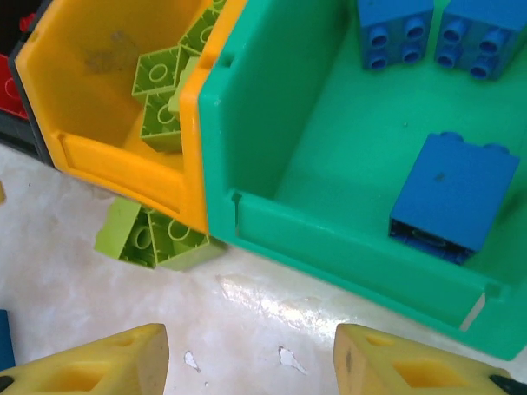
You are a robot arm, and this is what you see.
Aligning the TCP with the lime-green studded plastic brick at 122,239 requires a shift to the left.
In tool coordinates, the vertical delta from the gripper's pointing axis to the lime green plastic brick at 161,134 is twenty-seven millimetres up.
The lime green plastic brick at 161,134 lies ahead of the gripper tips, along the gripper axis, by one hundred twenty-seven millimetres.
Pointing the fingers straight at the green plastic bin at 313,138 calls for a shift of thirty-five millimetres to the right and twenty-eight millimetres up.
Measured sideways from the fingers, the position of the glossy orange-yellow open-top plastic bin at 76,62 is ninety-nine millimetres to the left.
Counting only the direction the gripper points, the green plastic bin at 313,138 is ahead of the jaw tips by one hundred thirteen millimetres.
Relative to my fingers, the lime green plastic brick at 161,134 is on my left.
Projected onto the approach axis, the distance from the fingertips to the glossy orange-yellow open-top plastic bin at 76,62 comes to one hundred forty-three millimetres.
